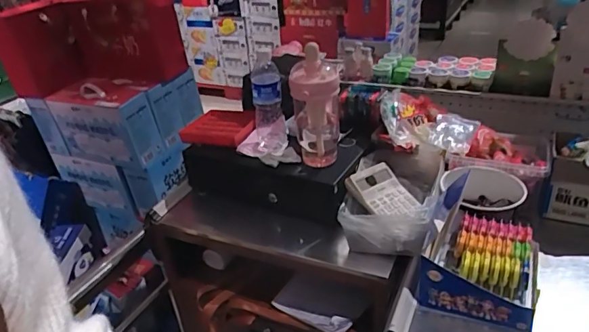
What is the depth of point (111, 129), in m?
1.37
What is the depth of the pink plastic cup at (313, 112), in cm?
92.3
